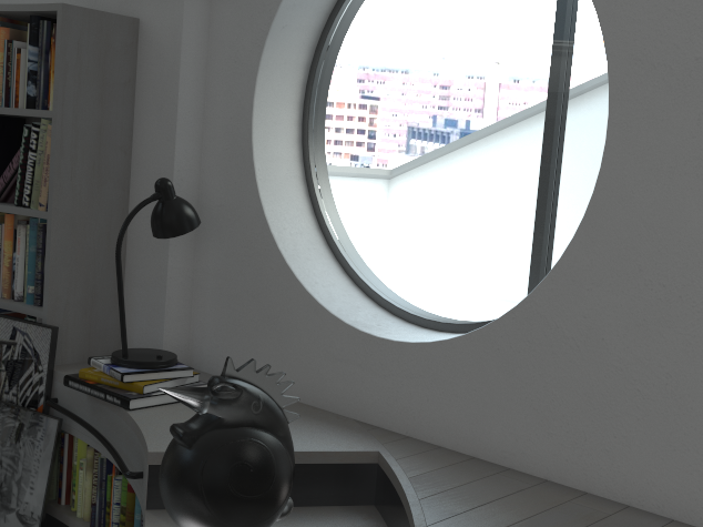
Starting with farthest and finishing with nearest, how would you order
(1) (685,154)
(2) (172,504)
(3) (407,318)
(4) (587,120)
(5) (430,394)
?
1. (4) (587,120)
2. (3) (407,318)
3. (5) (430,394)
4. (1) (685,154)
5. (2) (172,504)

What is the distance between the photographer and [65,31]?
3.68 m

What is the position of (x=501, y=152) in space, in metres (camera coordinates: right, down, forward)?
(3.54, -2.61, 23.04)

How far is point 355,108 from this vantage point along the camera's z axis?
109 feet

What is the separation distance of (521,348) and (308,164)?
4.34 feet

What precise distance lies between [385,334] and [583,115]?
3718 centimetres

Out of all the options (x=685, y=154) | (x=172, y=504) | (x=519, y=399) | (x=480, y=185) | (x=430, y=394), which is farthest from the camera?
(x=480, y=185)

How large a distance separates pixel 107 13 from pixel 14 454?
1702mm

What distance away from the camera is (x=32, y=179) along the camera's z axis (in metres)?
3.85

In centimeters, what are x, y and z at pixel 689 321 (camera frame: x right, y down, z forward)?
(89, 15, 257)

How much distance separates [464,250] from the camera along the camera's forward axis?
918 inches

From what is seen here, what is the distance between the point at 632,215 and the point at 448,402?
857 millimetres

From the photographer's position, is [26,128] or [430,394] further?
[26,128]

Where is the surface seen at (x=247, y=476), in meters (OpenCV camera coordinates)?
(-0.24, 0.50, 2.30)

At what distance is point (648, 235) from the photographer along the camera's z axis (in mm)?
2637

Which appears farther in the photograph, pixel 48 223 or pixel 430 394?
pixel 48 223

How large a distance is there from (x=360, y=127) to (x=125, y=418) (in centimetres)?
3045

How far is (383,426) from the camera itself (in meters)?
3.29

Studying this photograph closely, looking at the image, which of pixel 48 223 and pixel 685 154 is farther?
pixel 48 223

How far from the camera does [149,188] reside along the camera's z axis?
12.8ft

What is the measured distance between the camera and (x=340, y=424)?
3.30m

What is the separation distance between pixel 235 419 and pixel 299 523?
0.65 m

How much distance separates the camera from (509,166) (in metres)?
23.0
